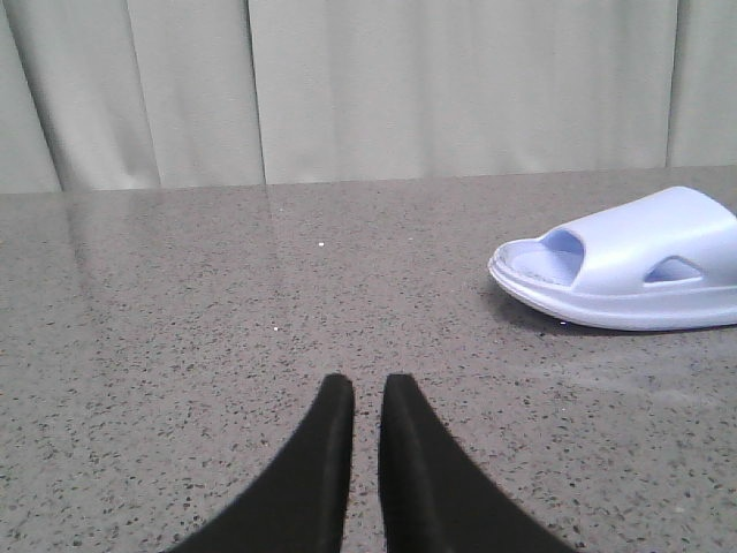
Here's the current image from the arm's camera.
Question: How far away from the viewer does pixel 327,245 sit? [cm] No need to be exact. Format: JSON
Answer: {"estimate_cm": 46}

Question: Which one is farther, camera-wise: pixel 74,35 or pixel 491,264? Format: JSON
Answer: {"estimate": "pixel 74,35"}

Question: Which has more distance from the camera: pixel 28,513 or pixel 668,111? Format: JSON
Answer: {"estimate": "pixel 668,111"}

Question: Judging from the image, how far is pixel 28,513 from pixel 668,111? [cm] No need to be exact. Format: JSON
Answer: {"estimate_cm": 63}

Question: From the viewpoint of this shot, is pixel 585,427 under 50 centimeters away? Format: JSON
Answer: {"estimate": true}

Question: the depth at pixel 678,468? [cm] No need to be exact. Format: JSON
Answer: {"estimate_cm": 22}

